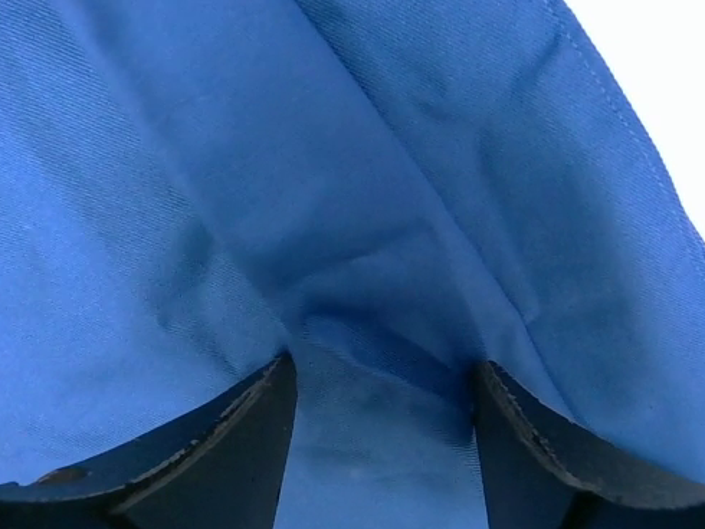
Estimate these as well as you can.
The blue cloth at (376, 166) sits 5 cm from the gripper's fingertips.
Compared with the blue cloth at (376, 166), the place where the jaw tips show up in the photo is lower.
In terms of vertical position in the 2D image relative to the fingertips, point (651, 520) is further down.
